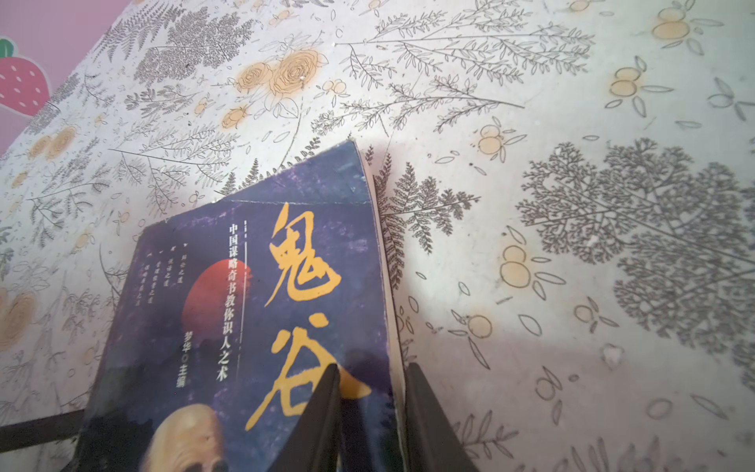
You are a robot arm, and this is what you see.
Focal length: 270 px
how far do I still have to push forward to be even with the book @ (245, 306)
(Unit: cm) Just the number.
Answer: 2.9
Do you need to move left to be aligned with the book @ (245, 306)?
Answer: Yes
